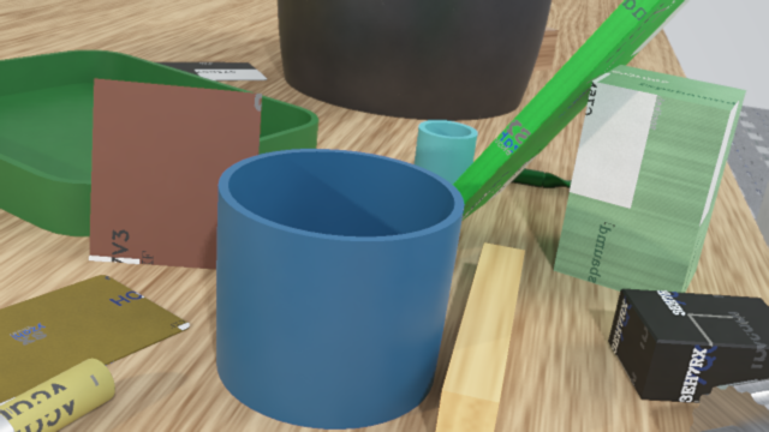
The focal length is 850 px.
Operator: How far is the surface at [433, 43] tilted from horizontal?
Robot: Approx. 86°.
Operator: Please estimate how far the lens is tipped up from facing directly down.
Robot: Approx. 67°.
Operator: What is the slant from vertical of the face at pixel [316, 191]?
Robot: Approx. 0°.
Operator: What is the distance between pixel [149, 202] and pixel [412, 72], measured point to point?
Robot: Approx. 26.8 cm.
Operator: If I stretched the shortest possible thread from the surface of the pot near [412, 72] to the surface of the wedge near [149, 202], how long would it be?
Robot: Approx. 23.5 cm.
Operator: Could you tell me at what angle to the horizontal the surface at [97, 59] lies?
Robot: Approx. 90°.
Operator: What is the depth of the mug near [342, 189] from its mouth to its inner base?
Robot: Approx. 6.3 cm.
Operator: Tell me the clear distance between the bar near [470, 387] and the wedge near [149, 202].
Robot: Approx. 9.3 cm.
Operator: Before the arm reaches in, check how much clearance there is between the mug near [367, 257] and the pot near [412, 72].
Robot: Approx. 23.7 cm.
